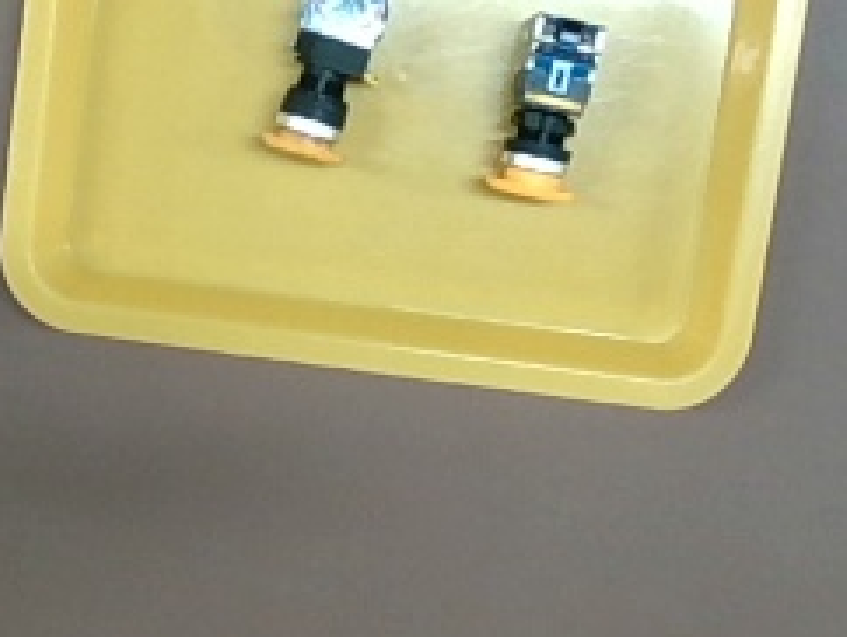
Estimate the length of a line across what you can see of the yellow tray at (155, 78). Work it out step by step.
Physical size: about 33.3 cm
Edge pixels: (25, 16), (789, 115)
Size in the image = sqrt((789 - 25)^2 + (115 - 16)^2) = 770 px
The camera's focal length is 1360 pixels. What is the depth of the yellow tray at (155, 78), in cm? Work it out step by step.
Distance from the camera = focal length * physical size / size in the image = 1360 * 33.3 / 770 = 58.8 cm
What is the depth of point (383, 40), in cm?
60.9
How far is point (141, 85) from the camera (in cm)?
61.3
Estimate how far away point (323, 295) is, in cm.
62.2
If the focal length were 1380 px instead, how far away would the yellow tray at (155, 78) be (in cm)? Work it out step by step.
Distance from the camera = focal length * physical size / size in the image = 1380 * 33.3 / 770 = 59.7 cm
